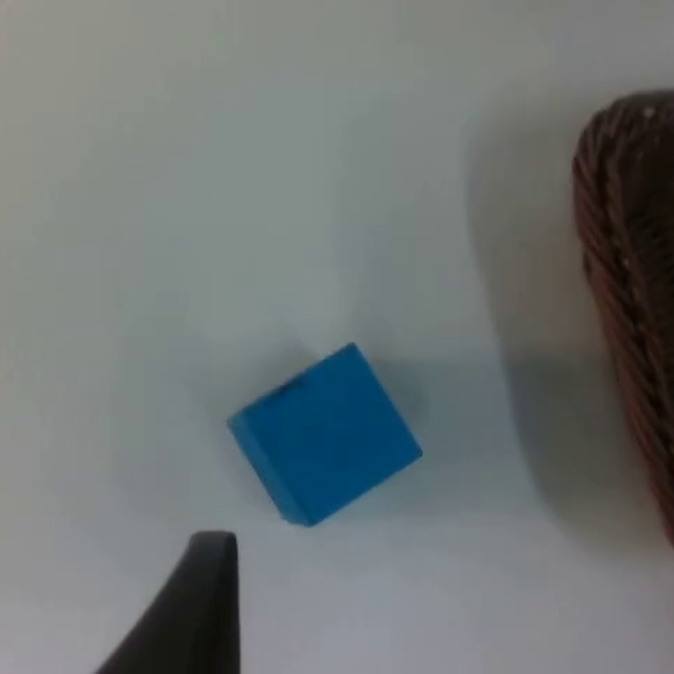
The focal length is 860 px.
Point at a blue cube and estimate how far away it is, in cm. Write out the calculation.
Position in the image: (323, 435)
Edges: (289, 381), (359, 495)
Size in pixels = √((359 − 289)² + (495 − 381)²) = 134 px
Actual size ≈ 4.7 cm
Distance from the camera = focal length × actual size / size in pixels = 860 × 4.7 / 134 = 30.2 cm
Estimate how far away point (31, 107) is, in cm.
36.3
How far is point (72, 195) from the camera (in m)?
0.359
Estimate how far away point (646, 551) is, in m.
0.365
